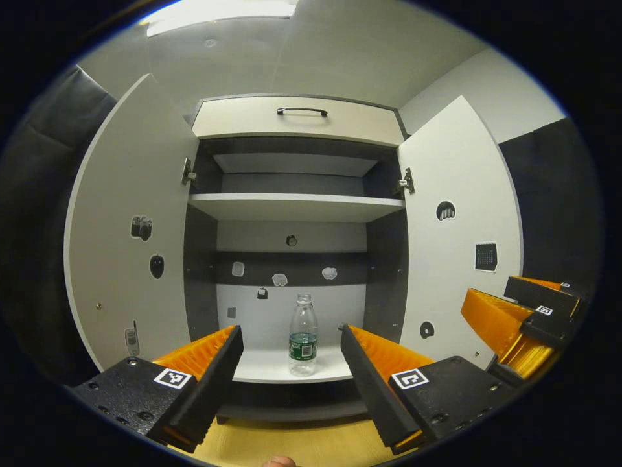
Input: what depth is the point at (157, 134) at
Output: 0.208 m
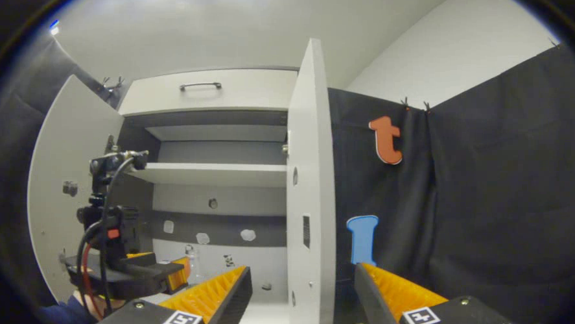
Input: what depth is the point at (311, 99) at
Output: 0.251 m
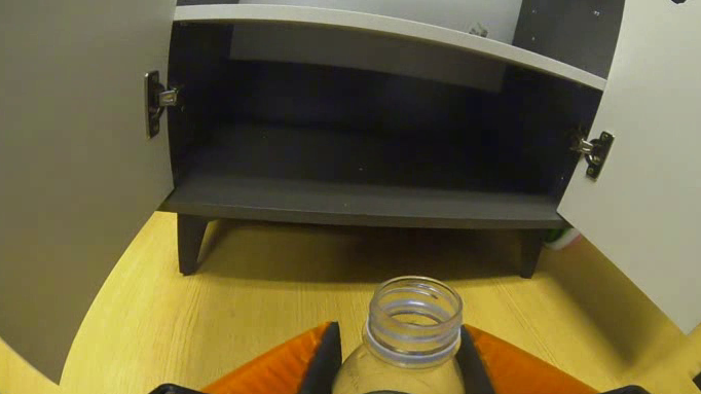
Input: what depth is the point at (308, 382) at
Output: 0.094 m
